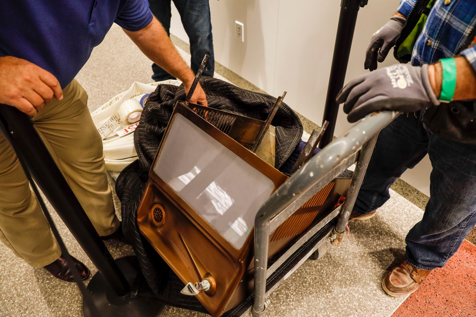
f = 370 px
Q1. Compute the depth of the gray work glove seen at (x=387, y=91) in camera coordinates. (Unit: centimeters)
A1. 78.8 cm

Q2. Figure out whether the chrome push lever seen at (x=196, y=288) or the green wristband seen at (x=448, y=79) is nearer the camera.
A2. the green wristband

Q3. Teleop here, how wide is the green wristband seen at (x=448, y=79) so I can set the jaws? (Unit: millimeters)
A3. 30 mm

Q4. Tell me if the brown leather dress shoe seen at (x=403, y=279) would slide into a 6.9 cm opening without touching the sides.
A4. no

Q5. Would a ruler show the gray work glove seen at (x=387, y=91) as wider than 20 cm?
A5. no

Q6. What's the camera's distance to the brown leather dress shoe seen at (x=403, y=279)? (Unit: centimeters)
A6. 144.3 cm

